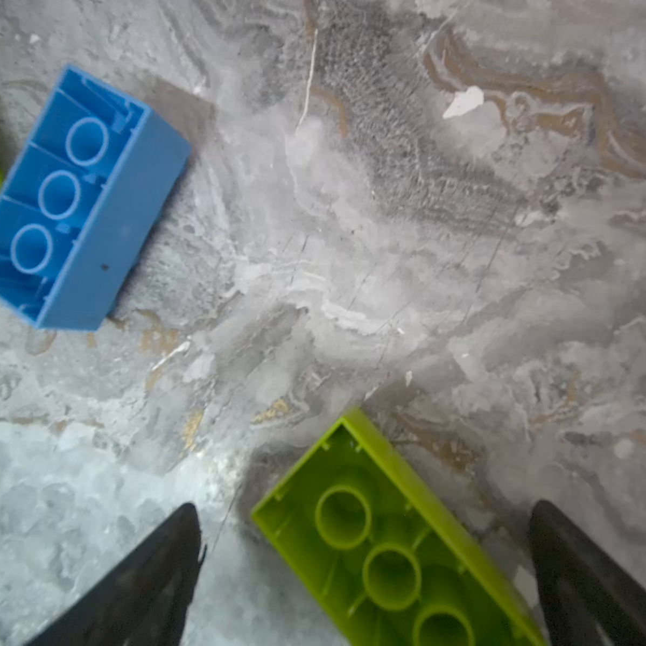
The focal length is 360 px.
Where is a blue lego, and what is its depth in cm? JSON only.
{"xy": [67, 196], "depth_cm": 10.7}
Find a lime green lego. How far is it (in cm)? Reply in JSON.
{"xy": [392, 564], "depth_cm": 8.8}
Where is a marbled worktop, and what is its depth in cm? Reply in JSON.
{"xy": [599, 280], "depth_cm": 10.2}
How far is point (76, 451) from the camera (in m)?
0.121
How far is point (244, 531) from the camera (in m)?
0.111
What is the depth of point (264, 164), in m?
0.119
